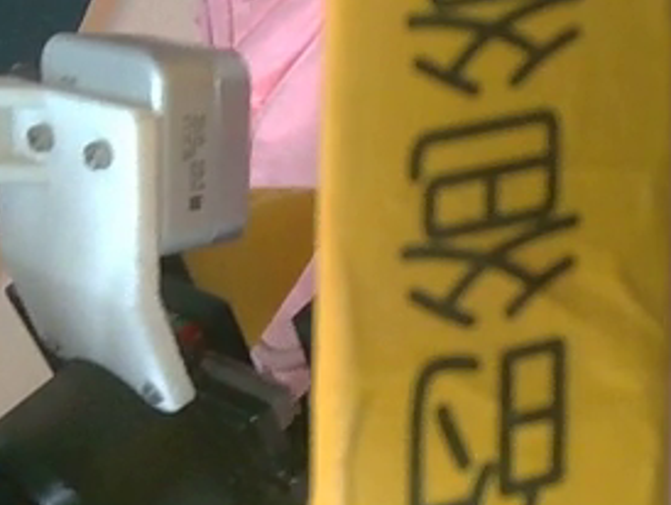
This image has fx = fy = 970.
Depth reading at the point at x=67, y=177? (Unit: centimetres) Around 20.5 centimeters
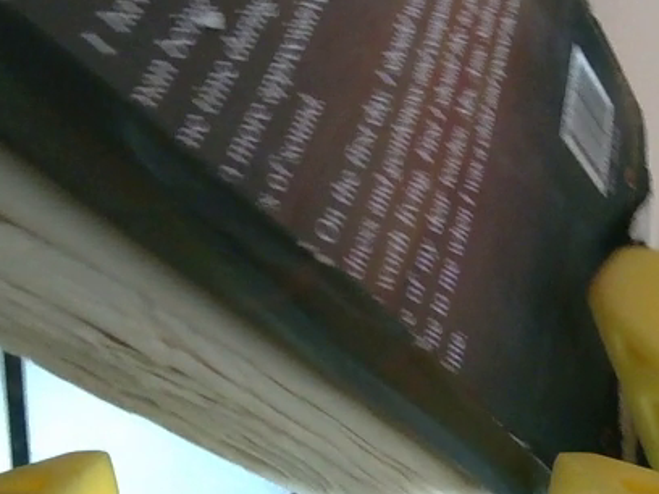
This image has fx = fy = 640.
Depth reading at the point at x=512, y=386? (Unit: centimetres) Around 10.1 centimeters
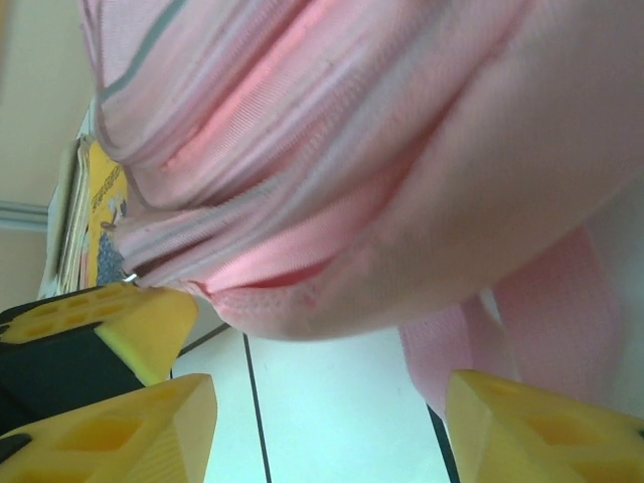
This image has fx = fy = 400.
Depth reading at the point at x=532, y=266? (Unit: centimetres) Around 10.4 centimeters
